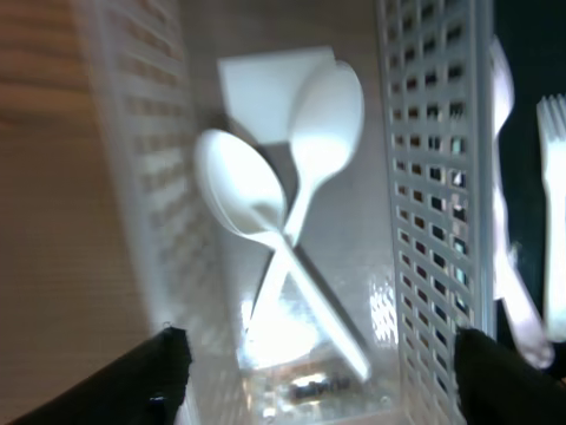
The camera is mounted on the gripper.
Measured from the camera, point (x=351, y=60) is 8 inches away.
The camera depth at point (x=339, y=358) is 10 inches.
The z-distance from the camera to point (x=277, y=104) is 8 inches.
Of point (x=336, y=154) and point (x=520, y=396), the one nearer the lens is point (x=520, y=396).
From the viewpoint of this photo, point (x=504, y=146) is 9 inches away.
Taking depth into account, point (x=339, y=358) and point (x=277, y=104) are 6 inches apart.
A straight line from point (x=520, y=396) to point (x=336, y=154) would be 7 inches long.
Point (x=307, y=383) is at a depth of 10 inches.
